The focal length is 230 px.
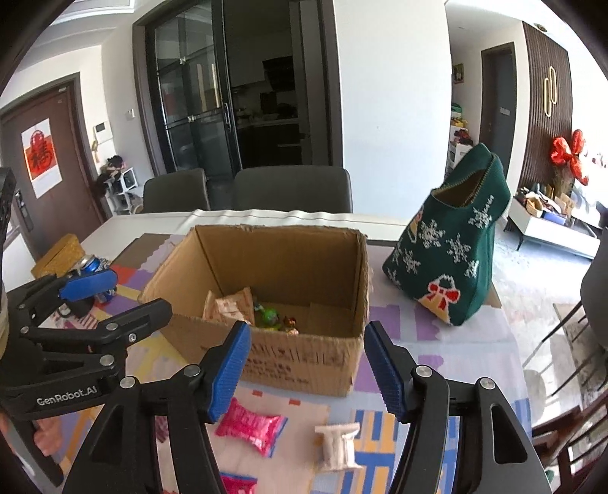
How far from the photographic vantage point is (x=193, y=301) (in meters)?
0.307

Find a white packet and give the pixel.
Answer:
(336, 445)

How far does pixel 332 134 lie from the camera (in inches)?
44.76

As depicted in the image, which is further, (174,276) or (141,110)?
(141,110)

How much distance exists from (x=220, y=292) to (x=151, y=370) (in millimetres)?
184

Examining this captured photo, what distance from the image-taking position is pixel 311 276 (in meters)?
0.321

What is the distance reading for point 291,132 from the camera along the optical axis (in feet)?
9.614

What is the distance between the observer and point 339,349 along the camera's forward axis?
164 millimetres

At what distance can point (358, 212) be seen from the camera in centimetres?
140.6

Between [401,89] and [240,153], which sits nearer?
[401,89]

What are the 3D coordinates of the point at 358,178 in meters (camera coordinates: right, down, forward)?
(0.295, -0.484, 1.272)

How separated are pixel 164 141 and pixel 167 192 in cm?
111.1

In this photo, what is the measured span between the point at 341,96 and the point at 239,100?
285.3 centimetres

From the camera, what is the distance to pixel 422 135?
1012 millimetres

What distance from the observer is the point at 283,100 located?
9.451 ft

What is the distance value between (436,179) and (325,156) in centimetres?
72.9

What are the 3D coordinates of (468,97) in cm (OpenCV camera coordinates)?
(236.8, -241.2, 217.9)

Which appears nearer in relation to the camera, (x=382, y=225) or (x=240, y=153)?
(x=382, y=225)
